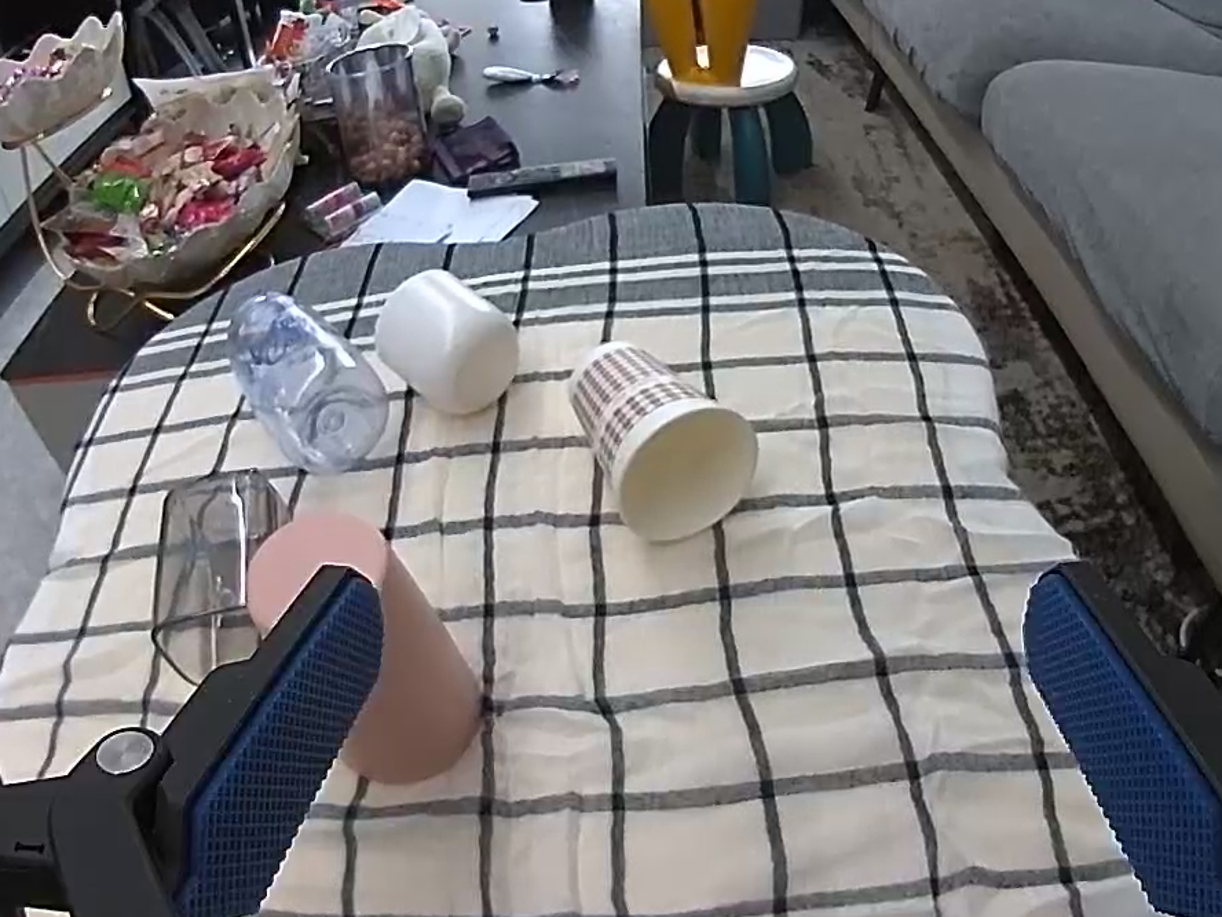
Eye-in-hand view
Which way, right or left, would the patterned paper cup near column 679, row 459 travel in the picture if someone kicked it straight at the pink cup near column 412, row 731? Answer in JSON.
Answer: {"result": "left"}
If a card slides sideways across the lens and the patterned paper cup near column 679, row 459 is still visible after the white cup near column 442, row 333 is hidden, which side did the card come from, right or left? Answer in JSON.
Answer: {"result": "left"}
